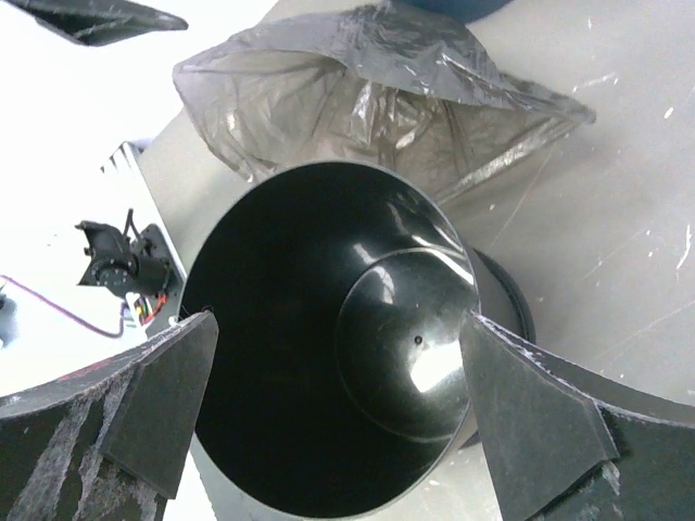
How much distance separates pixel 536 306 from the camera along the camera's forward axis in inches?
17.15

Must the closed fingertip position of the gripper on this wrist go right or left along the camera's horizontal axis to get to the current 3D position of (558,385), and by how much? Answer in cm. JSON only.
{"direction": "right", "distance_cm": 4.7}

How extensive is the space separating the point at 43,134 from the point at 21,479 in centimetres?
85.3

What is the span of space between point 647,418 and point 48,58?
2.725ft

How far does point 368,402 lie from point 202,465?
0.897 ft

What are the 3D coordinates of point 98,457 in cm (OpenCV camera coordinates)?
(-4.7, 3.6, 7.9)

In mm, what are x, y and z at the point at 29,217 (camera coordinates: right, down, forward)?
(-625, -92, 828)

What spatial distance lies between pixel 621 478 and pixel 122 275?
2.065 ft

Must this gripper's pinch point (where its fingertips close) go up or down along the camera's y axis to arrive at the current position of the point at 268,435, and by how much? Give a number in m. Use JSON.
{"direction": "down", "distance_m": 0.114}

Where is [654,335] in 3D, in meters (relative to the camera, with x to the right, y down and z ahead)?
(0.282, 0.066, 0.387)

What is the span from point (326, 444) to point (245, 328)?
0.401ft

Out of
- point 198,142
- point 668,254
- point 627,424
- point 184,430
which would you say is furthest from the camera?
point 198,142

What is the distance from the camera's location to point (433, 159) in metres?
0.488

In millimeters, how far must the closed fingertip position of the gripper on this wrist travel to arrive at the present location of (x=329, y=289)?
328

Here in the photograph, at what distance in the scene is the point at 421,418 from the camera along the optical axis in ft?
1.479

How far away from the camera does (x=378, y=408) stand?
472mm

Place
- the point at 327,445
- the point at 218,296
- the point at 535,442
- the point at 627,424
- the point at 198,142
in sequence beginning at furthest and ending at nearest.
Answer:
the point at 198,142
the point at 327,445
the point at 218,296
the point at 535,442
the point at 627,424

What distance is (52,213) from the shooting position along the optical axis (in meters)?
0.846

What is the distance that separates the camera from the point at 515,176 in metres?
0.471

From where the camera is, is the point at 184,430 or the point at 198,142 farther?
the point at 198,142

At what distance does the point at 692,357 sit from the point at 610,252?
113mm

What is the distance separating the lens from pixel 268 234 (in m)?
0.350

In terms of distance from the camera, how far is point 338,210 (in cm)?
36.5

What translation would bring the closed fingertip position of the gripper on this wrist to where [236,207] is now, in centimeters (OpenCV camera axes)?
(-7.6, -6.1, 15.7)

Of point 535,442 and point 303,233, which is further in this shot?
point 303,233

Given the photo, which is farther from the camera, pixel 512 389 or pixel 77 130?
pixel 77 130

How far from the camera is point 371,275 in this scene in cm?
50.5
